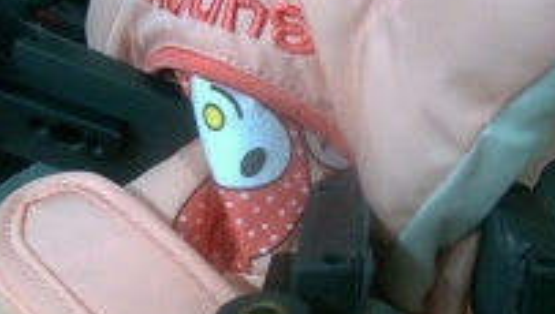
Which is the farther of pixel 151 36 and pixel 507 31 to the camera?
pixel 151 36

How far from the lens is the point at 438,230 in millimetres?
90

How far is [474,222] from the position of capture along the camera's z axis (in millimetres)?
90

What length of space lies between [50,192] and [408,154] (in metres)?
0.055

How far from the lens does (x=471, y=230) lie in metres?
0.091

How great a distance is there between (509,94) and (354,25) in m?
0.027

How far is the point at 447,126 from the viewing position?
83 mm

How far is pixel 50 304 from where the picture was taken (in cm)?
8.5

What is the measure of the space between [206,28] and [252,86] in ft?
0.042

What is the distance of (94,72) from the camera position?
0.116 meters

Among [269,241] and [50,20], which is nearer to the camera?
[269,241]

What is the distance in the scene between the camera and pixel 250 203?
3.85 inches

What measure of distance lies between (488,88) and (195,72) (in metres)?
0.046

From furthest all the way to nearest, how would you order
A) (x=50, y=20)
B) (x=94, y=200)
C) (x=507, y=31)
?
(x=50, y=20), (x=94, y=200), (x=507, y=31)

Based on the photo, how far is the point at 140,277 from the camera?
3.43 inches

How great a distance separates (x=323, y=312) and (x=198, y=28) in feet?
0.172

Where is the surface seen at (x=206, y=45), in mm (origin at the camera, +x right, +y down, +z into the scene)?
(-11, -18, 100)

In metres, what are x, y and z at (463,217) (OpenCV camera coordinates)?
(0.029, 0.009, 0.088)

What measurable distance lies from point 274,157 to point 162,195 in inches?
0.74

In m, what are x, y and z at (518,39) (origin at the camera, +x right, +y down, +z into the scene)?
(0.031, -0.015, 0.075)

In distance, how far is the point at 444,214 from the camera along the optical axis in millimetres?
87

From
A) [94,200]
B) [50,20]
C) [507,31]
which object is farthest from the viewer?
[50,20]
